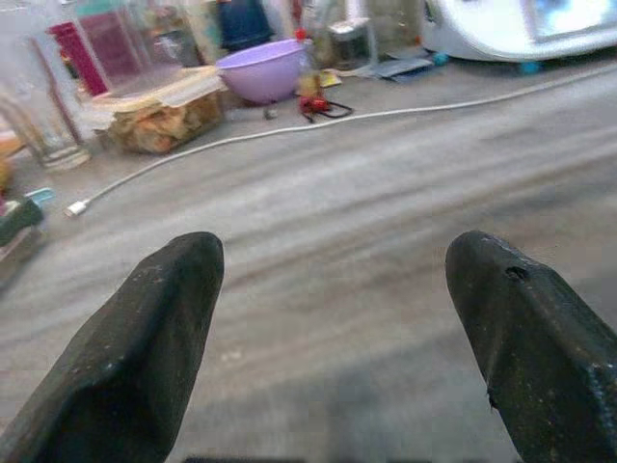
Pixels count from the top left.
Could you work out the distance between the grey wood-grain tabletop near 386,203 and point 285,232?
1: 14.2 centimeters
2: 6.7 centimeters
2: 6.7 centimeters
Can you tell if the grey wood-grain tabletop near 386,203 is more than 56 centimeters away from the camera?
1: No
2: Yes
1: No
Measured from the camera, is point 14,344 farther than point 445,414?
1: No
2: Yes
2: Yes
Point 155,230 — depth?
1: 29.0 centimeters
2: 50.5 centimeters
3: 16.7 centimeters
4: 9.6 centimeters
1: 29.0 centimeters
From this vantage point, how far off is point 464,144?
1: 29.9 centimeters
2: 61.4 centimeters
1: 29.9 centimeters
